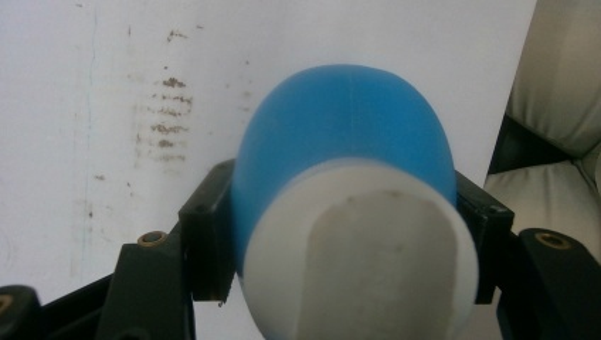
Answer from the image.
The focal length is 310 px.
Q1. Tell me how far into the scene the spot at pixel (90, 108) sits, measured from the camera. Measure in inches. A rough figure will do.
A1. Approximately 9 inches.

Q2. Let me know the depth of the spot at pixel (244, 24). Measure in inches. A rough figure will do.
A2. It's roughly 8 inches from the lens.

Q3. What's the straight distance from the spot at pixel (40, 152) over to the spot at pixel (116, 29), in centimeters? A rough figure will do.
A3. About 11 centimeters apart.

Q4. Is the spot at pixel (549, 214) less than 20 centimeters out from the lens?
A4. no

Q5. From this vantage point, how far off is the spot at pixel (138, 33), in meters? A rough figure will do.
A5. I'd estimate 0.22 meters.

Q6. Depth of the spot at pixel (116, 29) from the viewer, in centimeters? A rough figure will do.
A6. Estimated at 22 centimeters.

